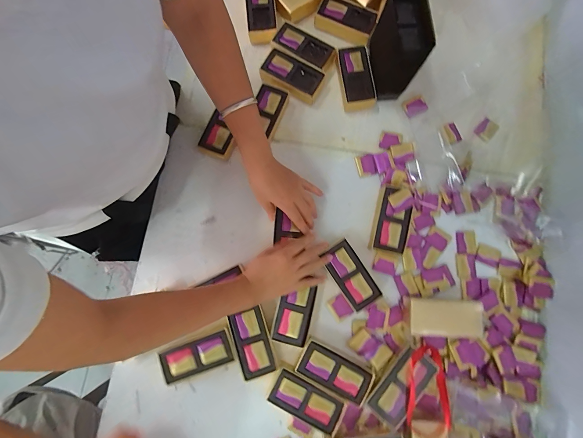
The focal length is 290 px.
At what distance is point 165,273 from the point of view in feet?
1.651

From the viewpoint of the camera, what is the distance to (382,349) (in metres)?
0.477

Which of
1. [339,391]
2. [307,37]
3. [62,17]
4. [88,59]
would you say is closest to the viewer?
[62,17]

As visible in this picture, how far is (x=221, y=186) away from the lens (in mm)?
536

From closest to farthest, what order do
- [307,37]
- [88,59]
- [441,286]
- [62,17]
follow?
[62,17] → [88,59] → [441,286] → [307,37]

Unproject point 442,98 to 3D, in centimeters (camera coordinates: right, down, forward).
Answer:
(28.7, -22.9, 54.5)

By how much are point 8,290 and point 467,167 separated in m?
0.612

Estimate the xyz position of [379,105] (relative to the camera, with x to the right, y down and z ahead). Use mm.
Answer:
(172, -222, 561)

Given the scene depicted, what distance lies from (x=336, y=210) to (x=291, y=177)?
117 mm

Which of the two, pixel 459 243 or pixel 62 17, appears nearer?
pixel 62 17

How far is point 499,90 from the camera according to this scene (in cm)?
54.3

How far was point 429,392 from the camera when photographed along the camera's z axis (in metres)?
0.461

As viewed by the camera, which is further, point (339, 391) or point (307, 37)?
point (307, 37)

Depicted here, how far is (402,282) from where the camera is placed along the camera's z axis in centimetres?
49.5

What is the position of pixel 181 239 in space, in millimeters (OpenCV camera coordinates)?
(-199, 37, 517)

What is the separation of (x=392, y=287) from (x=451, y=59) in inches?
17.30

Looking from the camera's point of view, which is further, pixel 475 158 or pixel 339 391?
pixel 475 158

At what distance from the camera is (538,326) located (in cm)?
48.0

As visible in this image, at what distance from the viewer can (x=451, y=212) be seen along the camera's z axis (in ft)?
1.690

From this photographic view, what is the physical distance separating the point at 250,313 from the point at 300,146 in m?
0.310

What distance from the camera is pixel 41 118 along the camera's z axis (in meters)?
0.204

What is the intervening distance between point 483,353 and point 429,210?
0.247 meters

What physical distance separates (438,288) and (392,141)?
275mm
